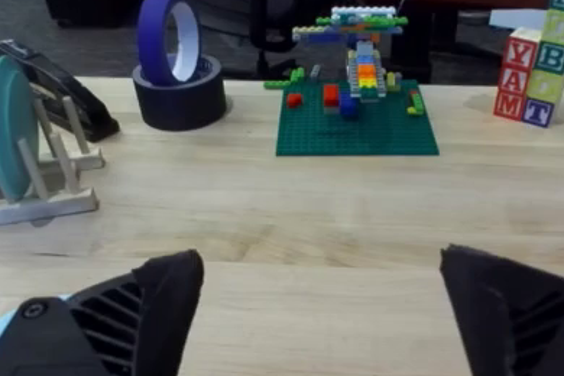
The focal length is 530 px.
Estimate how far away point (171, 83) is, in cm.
53.2
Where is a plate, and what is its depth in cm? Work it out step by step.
Pixel: (12, 120)
Opposite edges: (13, 61), (13, 198)
Apparent size = 198 - 61 = 137 px
Real size ≈ 10.9 cm
Distance from the camera = focal length * real size / apparent size = 530 * 10.9 / 137 = 42.2 cm
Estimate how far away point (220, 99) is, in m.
0.569
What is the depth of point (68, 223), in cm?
44.3
